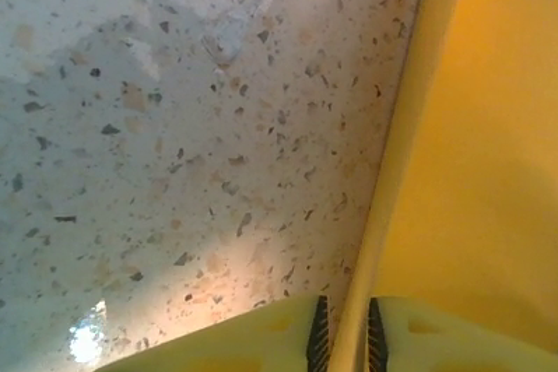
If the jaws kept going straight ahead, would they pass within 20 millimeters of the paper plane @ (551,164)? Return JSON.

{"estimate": false}

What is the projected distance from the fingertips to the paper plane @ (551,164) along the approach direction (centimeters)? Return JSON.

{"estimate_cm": 4.0}

